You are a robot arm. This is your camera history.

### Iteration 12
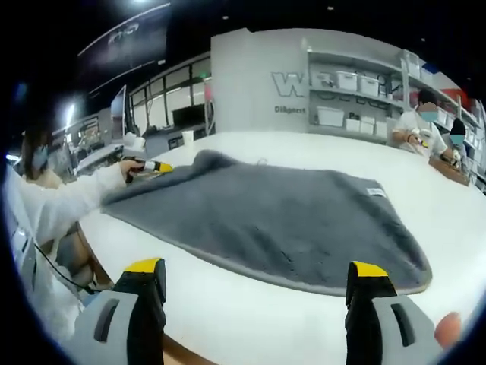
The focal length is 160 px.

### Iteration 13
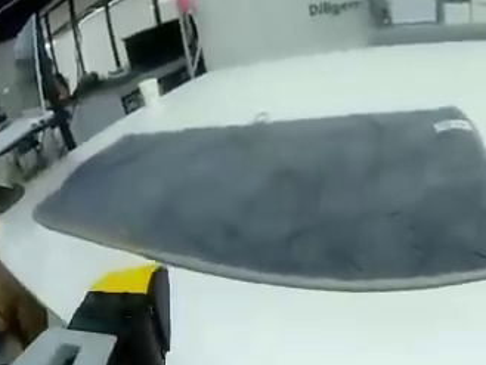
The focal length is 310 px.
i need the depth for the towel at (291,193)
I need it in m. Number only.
0.330
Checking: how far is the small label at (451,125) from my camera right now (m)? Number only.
0.346
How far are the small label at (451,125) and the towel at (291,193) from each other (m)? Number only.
0.241
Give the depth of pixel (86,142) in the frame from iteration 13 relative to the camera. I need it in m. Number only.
0.849
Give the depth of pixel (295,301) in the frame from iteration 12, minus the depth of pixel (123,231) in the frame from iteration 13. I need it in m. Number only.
-0.228
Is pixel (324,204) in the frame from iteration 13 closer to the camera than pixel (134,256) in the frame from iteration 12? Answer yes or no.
No
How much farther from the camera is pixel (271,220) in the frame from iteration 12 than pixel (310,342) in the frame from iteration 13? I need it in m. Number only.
0.060
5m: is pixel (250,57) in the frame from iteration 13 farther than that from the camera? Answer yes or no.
No
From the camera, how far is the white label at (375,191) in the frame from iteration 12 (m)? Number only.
0.293
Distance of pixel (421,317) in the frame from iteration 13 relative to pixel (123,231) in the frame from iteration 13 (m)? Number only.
0.324
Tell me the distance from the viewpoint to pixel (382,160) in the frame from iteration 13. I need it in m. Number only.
0.330
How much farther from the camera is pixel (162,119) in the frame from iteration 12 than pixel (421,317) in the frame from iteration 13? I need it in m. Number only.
3.649
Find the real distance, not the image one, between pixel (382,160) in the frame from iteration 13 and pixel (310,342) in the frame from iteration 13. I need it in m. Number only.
0.229
